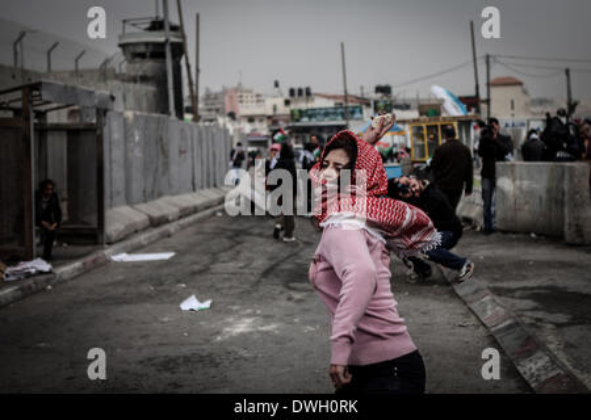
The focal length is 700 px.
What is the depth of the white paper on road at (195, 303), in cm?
793.6
